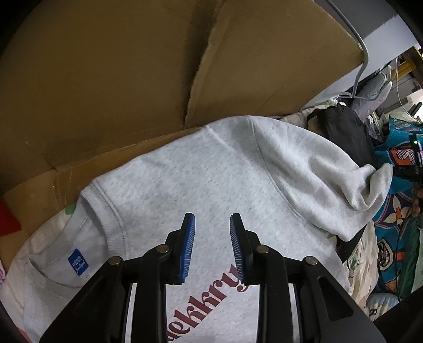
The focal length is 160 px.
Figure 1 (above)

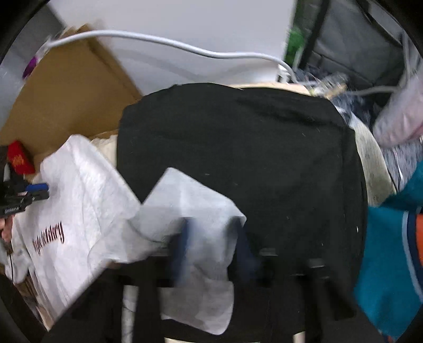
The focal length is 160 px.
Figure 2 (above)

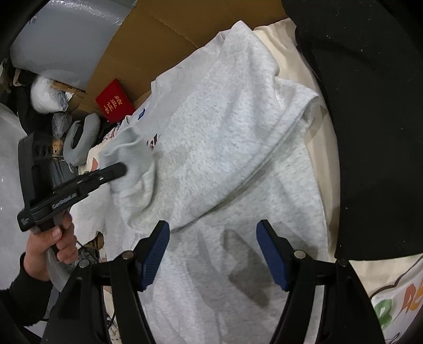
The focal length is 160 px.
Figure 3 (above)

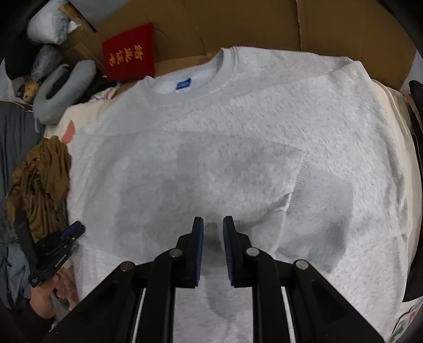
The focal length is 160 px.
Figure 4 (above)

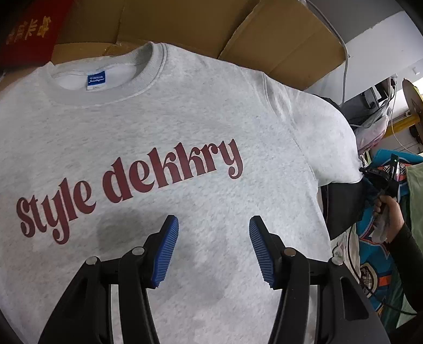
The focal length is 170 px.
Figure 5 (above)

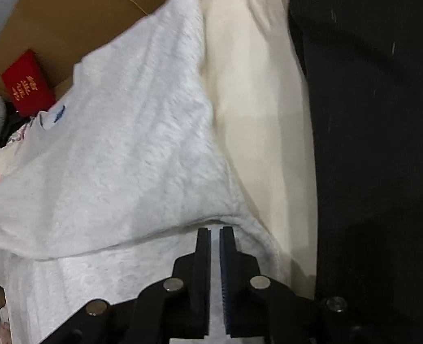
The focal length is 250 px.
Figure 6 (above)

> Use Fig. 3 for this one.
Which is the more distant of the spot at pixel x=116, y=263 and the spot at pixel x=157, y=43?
Probably the spot at pixel x=157, y=43.
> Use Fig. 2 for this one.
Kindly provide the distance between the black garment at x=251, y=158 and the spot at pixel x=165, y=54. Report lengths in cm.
About 14.4 centimetres, straight-line.
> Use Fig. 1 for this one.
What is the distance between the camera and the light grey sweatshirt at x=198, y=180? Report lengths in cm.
The depth is 19.4 centimetres.
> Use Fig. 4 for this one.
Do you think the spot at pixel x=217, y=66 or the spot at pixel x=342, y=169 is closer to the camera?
The spot at pixel x=342, y=169.
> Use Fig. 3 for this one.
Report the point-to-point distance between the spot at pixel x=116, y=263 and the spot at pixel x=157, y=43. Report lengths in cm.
Roughly 40.5 centimetres.
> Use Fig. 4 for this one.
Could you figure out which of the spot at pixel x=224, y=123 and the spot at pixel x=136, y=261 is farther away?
The spot at pixel x=224, y=123, by depth.
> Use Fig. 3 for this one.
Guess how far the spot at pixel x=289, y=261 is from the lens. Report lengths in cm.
Somewhere near 6.7 centimetres.
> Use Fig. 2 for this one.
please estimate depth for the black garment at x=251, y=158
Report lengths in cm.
Maybe 13.8 centimetres.
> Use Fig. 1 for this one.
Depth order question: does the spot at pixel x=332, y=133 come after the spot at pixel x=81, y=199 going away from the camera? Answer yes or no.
yes
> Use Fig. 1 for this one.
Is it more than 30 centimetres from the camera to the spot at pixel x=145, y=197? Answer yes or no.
no
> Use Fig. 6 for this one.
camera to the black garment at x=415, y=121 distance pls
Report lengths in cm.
Its depth is about 8.7 centimetres.
